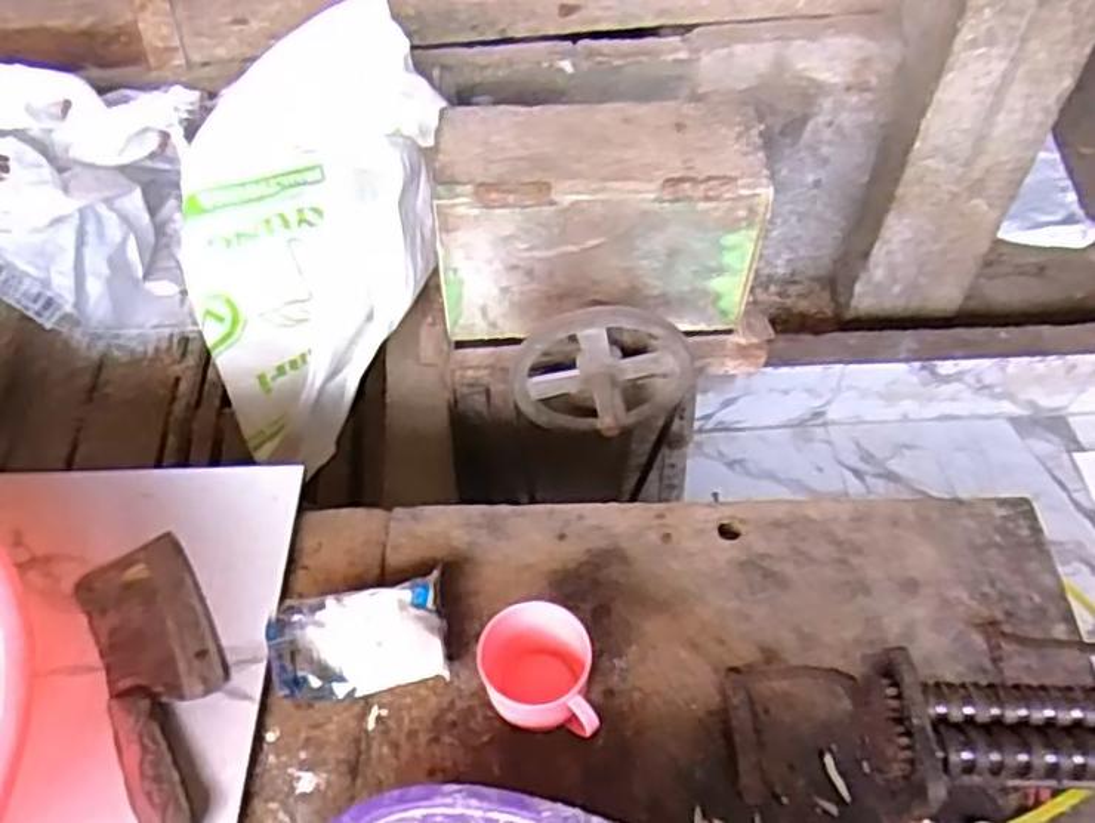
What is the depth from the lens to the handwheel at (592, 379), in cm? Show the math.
Edge pixels: (510, 374), (695, 373)
Real size across the line of sight ~ 20.4 cm
Size in pixels = sqrt((695 - 510)**2 + (374 - 373)**2) = 185 px
Focal length ~ 930 px
Distance = focal length * real size / size in pixels = 930 * 20.4 / 185 = 102.6 cm
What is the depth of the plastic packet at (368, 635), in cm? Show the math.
Edge pixels: (269, 660), (446, 623)
Real size across the line of sight ~ 13.3 cm
Size in pixels = sqrt((446 - 269)**2 + (660 - 623)**2) = 181 px
Distance = focal length * real size / size in pixels = 930 * 13.3 / 181 = 68.3 cm
